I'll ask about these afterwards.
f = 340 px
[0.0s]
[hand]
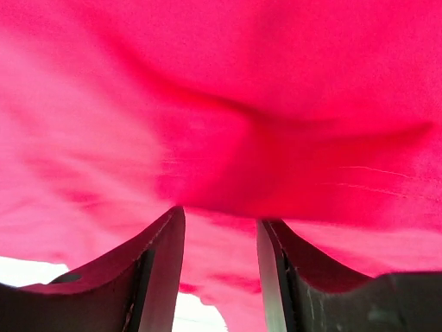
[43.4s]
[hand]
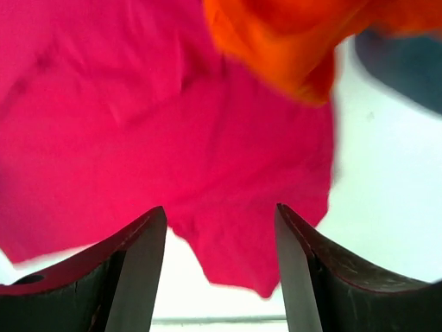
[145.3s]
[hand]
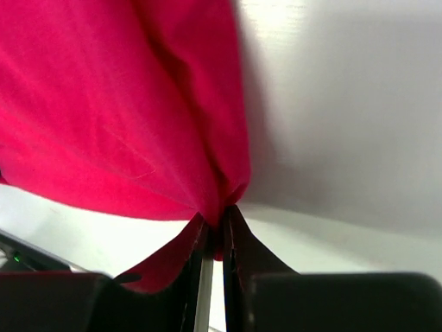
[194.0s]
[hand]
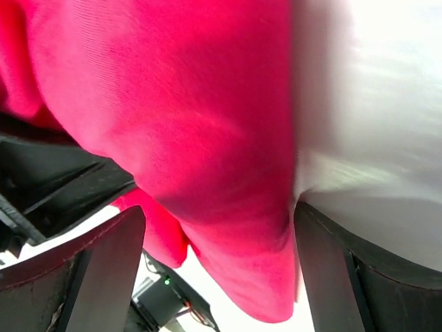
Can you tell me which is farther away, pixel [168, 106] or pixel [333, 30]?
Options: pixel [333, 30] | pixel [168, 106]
pixel [168, 106]
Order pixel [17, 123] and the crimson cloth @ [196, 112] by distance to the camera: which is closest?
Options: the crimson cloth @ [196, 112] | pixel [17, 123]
the crimson cloth @ [196, 112]
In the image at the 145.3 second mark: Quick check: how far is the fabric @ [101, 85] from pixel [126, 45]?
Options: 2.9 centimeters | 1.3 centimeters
2.9 centimeters
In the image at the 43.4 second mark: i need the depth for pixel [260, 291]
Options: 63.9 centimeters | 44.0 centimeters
44.0 centimeters
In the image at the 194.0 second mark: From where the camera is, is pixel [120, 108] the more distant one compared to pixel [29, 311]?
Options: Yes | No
Yes
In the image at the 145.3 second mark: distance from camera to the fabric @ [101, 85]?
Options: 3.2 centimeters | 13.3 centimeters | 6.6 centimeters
13.3 centimeters
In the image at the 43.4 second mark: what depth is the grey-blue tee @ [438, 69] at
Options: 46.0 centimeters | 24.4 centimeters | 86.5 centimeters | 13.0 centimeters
24.4 centimeters
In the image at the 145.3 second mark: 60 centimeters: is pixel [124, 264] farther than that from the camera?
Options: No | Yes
No
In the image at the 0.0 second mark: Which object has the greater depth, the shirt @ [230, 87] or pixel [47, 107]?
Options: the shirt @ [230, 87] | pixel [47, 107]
pixel [47, 107]
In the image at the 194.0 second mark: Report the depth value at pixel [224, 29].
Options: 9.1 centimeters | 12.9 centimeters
9.1 centimeters
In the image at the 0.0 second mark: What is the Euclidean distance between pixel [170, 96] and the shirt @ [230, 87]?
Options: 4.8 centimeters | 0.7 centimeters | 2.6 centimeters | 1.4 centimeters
2.6 centimeters
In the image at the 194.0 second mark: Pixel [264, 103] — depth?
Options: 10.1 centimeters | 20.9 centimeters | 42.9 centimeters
10.1 centimeters
